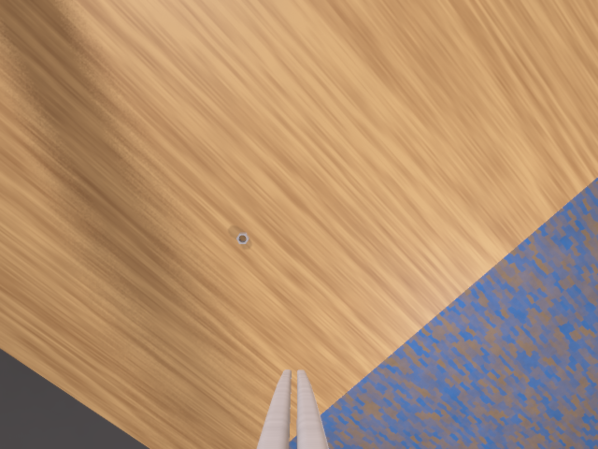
Q: distance between pixel (240, 270) and pixel (424, 216) (cm)? Roughly is fine.
18 centimeters.
Would the nut located at (242, 234) be more than 60 centimeters from the camera in this shot? (yes/no)
No.
Under 10 centimeters from the camera, pixel (483, 108)? (yes/no)
No.
the depth at pixel (49, 23) (cm)? Roughly is fine.
22 centimeters.
I need the actual distance from the nut located at (242, 234) to pixel (483, 108), not the on-screen one. Measure in cm. Roughly is fine.
24 centimeters.
